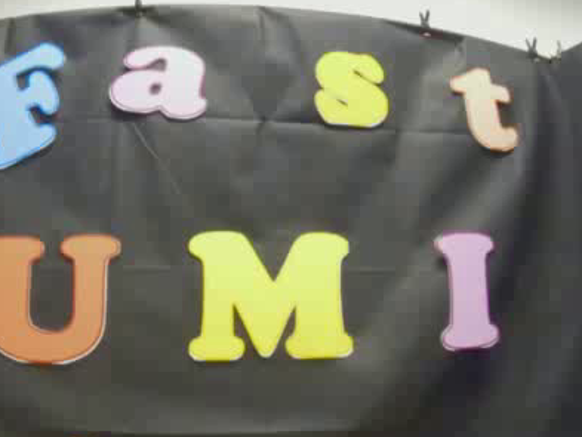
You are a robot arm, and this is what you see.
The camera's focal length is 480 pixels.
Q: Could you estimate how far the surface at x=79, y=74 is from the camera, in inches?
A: 38.3
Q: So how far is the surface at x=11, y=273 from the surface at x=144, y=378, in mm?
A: 365
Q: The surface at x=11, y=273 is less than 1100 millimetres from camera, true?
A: Yes.
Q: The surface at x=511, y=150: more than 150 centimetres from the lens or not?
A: No.
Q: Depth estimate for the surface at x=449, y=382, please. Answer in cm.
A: 96.6
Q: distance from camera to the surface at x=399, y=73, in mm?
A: 1116
